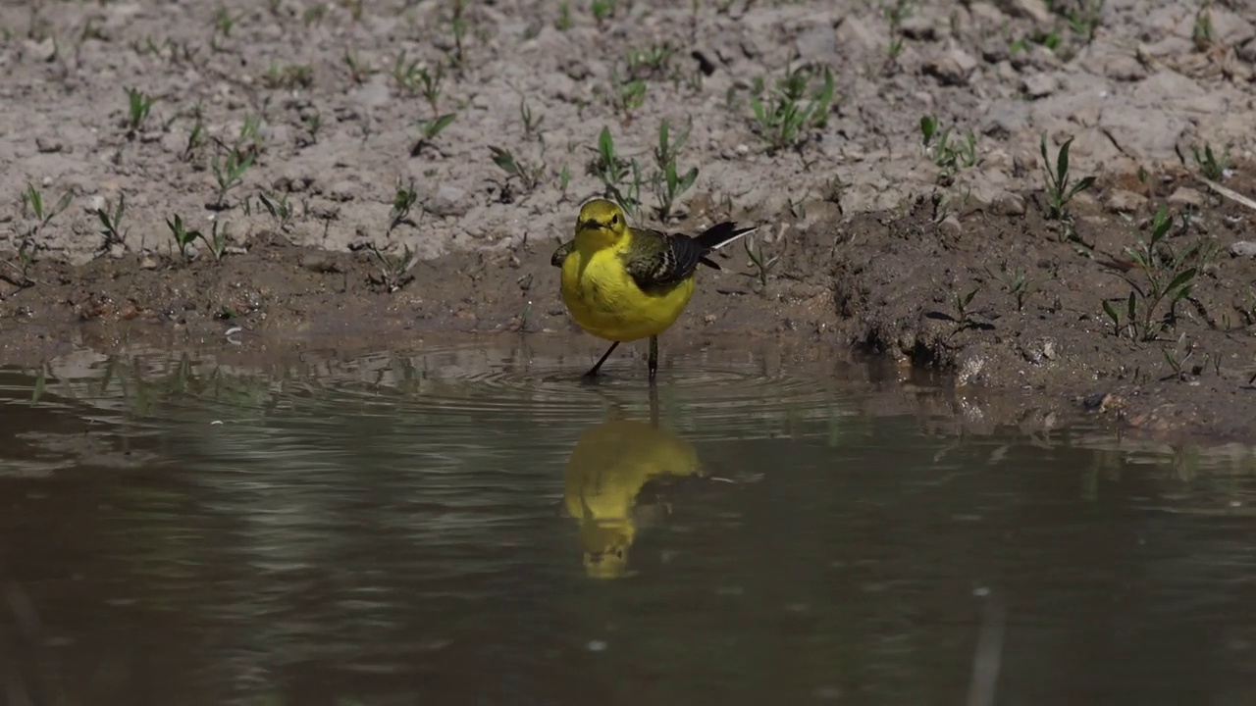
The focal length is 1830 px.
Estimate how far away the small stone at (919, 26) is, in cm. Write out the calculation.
Endpoints: (899, 31), (938, 34)
True span: about 27.7 cm
Span in pixels = sqrt((938 - 899)^2 + (34 - 31)^2) = 39 px
Distance from the camera = focal length * true span / span in pixels = 1830 * 27.7 / 39 = 1299.8 cm
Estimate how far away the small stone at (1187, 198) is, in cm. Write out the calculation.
Endpoints: (1167, 197), (1204, 203)
True span: about 22.5 cm
Span in pixels = sqrt((1204 - 1167)^2 + (203 - 197)^2) = 37 px
Distance from the camera = focal length * true span / span in pixels = 1830 * 22.5 / 37 = 1112.8 cm
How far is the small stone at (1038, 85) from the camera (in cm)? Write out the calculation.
Endpoints: (1022, 89), (1058, 81)
True span: about 24.2 cm
Span in pixels = sqrt((1058 - 1022)^2 + (89 - 81)^2) = 37 px
Distance from the camera = focal length * true span / span in pixels = 1830 * 24.2 / 37 = 1196.9 cm
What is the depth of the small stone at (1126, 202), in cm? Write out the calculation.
Endpoints: (1106, 198), (1146, 204)
True span: about 24.0 cm
Span in pixels = sqrt((1146 - 1106)^2 + (204 - 198)^2) = 40 px
Distance from the camera = focal length * true span / span in pixels = 1830 * 24.0 / 40 = 1098.0 cm
